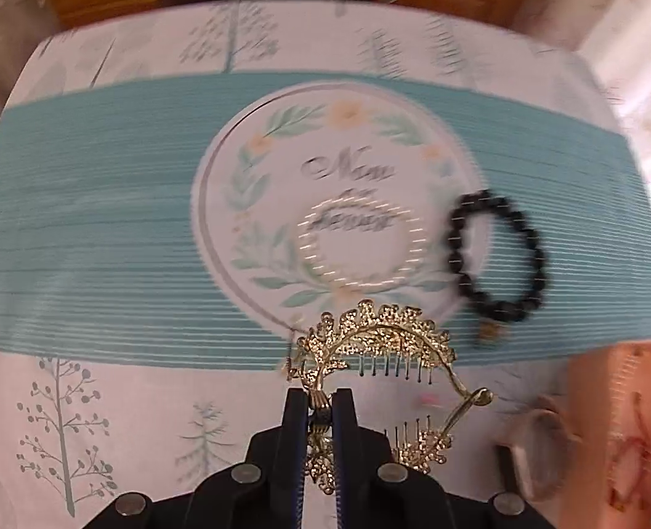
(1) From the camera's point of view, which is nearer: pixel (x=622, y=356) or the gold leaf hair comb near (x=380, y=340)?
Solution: The gold leaf hair comb near (x=380, y=340).
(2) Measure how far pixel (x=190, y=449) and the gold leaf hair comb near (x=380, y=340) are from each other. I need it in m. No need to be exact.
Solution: 0.14 m.
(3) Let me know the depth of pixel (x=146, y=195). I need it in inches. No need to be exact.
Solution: 9 in.
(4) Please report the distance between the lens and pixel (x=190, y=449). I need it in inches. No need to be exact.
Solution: 8 in.
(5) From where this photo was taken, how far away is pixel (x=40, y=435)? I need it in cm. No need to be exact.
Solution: 18 cm.
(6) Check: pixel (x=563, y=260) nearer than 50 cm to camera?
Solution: Yes.
